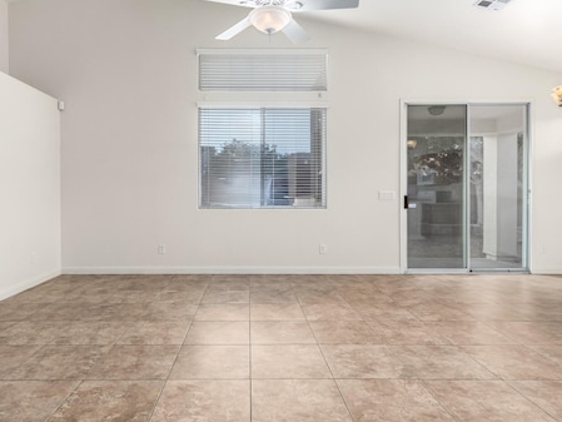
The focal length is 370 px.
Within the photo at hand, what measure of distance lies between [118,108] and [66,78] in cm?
87

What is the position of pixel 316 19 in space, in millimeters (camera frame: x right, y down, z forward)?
(489, -2786, 5263)

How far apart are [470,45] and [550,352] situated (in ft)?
13.4

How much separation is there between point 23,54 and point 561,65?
7.61m

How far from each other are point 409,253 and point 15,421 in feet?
16.7

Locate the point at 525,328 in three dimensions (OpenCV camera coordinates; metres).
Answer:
(2.13, 1.02, 3.55)

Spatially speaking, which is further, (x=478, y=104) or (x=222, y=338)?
(x=478, y=104)

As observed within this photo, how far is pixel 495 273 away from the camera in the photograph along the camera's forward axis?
5.82m

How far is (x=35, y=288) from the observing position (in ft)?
14.5

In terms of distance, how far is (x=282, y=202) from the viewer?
18.1ft

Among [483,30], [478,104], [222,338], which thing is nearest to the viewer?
[222,338]

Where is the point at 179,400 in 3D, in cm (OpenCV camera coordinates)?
(-60, 109, 215)

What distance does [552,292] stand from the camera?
4.85m

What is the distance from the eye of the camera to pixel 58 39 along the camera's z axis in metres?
4.98

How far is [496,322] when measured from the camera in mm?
3703

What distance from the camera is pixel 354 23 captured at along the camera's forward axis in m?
5.17

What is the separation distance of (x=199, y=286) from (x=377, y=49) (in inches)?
166

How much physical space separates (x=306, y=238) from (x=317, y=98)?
2071mm

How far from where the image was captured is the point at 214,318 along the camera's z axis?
3551 millimetres

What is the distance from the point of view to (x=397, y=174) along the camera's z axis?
220 inches

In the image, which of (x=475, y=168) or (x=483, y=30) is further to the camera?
(x=475, y=168)

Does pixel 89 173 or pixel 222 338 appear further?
pixel 89 173

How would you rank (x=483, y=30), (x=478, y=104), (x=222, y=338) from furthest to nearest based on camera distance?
(x=478, y=104) → (x=483, y=30) → (x=222, y=338)
